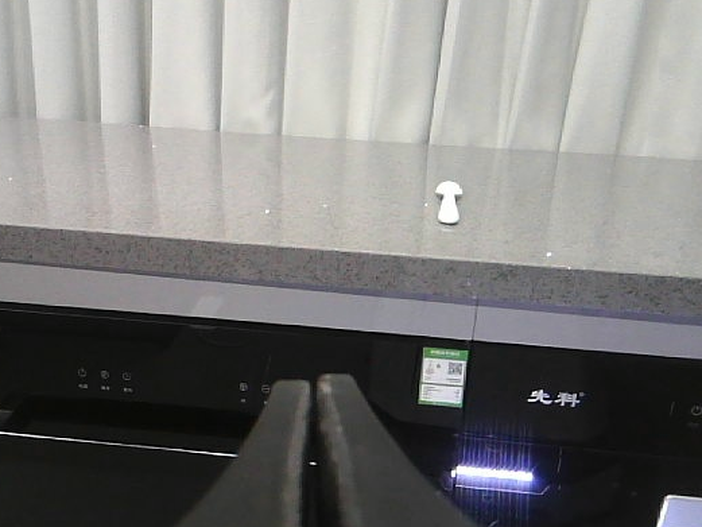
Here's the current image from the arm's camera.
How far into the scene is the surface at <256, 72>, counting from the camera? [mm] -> about 1209 mm
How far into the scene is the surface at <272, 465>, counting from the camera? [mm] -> about 87 mm
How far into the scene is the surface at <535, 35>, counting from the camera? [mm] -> about 1156 mm
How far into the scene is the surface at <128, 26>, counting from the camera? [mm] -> about 1216 mm
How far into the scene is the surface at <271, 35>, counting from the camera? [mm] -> about 1189 mm
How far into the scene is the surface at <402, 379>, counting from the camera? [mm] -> about 693 mm
